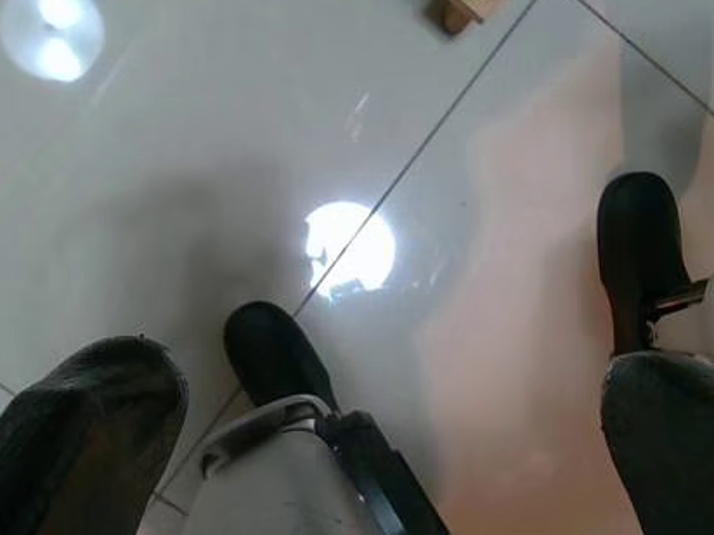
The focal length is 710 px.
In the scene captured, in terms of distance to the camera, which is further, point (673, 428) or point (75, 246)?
point (75, 246)

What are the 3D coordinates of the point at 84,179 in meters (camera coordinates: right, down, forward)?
(-0.240, -0.076, 0.607)

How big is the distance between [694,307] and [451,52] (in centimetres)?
29.3

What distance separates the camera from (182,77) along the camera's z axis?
2.001 ft

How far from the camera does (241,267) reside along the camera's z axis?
63.0 centimetres

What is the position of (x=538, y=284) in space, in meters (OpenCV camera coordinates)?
(0.167, 0.018, 0.655)

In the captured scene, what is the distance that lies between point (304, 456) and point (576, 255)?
45.8cm

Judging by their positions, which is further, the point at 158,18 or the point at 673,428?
the point at 158,18

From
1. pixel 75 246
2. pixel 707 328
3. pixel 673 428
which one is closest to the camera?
pixel 673 428

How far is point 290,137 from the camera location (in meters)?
0.624

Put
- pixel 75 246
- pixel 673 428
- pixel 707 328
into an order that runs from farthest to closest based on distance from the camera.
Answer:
pixel 75 246
pixel 707 328
pixel 673 428

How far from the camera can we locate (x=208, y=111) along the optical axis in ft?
2.018

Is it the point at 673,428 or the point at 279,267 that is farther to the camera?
the point at 279,267

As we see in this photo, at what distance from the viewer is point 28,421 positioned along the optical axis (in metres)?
0.068

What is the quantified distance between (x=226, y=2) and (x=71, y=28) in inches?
5.25

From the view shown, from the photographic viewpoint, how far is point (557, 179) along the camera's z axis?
649 mm

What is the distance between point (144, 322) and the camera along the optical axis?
2.046 feet

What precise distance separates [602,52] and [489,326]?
26.4 centimetres

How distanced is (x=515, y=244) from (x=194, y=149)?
11.89 inches

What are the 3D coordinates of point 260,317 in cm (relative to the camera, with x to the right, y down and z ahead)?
(-8.7, 4.6, 62.1)

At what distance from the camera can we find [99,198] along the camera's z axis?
0.610m

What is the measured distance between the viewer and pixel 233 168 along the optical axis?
62.2cm

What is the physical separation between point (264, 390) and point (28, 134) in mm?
303
